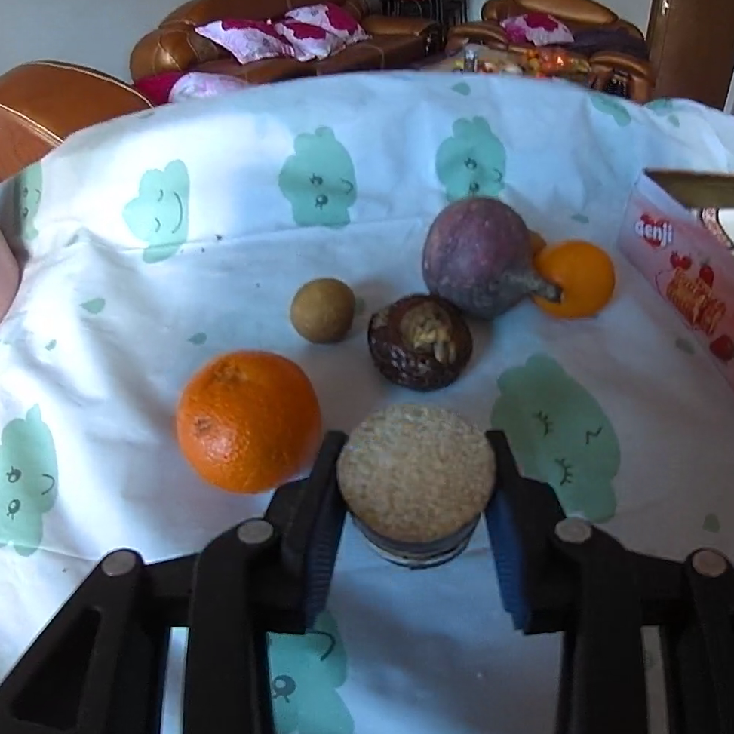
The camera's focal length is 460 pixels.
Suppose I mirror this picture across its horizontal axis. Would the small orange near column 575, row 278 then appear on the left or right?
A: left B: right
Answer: B
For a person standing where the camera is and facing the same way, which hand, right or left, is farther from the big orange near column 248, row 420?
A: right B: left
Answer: A
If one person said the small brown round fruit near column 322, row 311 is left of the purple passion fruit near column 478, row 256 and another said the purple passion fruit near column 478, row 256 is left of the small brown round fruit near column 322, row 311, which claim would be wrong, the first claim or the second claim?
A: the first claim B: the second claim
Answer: B
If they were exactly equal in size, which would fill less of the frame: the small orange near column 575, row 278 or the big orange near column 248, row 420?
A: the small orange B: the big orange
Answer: A
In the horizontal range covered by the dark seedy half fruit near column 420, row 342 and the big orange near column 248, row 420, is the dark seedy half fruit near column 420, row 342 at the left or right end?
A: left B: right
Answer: B
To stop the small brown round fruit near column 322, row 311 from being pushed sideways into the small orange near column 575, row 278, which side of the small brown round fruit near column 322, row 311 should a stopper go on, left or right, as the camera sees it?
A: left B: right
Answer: B
